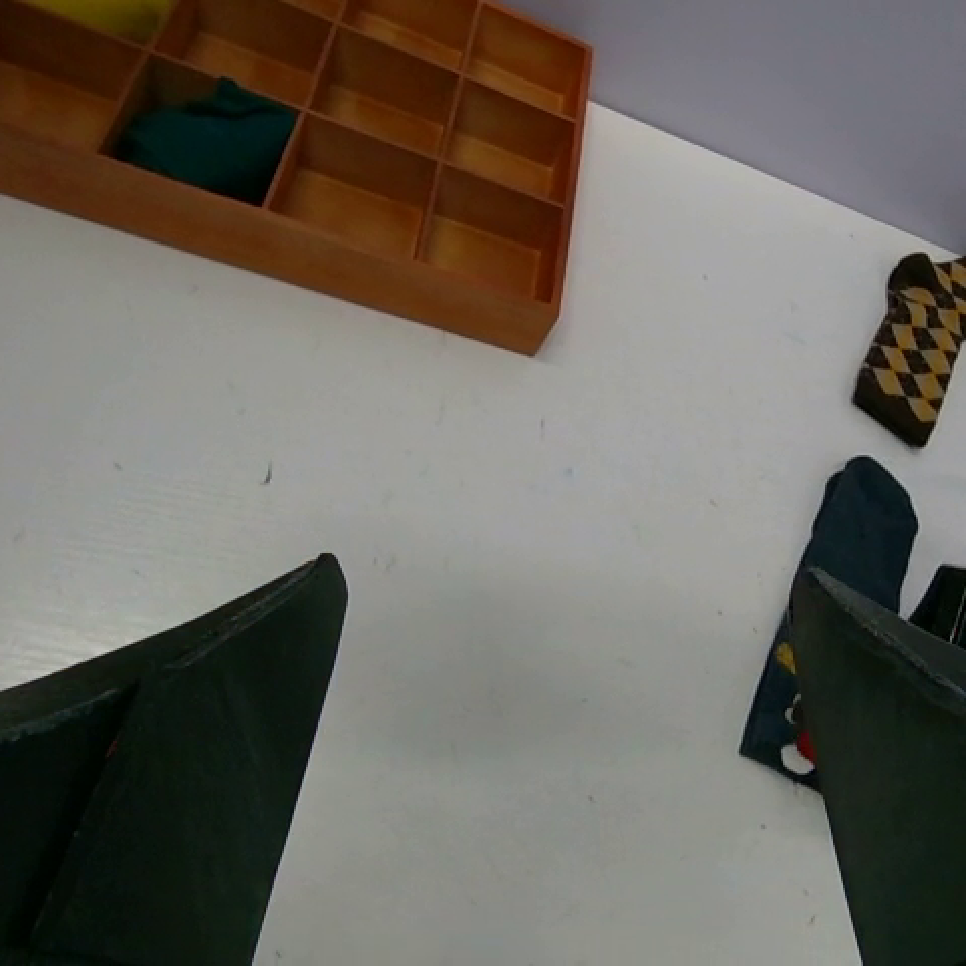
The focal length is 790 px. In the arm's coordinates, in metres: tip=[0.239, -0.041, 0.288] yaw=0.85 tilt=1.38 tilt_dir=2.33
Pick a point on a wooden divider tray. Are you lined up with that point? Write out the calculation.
Wooden divider tray: at (419, 202)
Going straight down, the gripper lands at: (344, 765)
Offset right in the picture ≈ -0.009 m (measured parallel to the ground, though from here the point appears right of the landing spot)
Offset up in the picture ≈ 0.351 m
Picture right, in the arm's axes = (cos(yaw), sin(yaw)) = (cos(0.85), sin(0.85)) = (0.660, 0.751)
Picture up, in the arm's axes = (-sin(yaw), cos(yaw)) = (-0.751, 0.660)
Move = offset right × picture right + offset up × picture up = -0.009 × (0.660, 0.751) + 0.351 × (-0.751, 0.660) = (-0.270, 0.225) m
Goal = tip + move = (0.239, -0.041) + (-0.270, 0.225) = (-0.031, 0.184) m
Distance to move = √((-0.270)² + 0.225²) = 0.351 m
Lined up (within 0.02 m)? 0.351 ≥ 0.02, so no
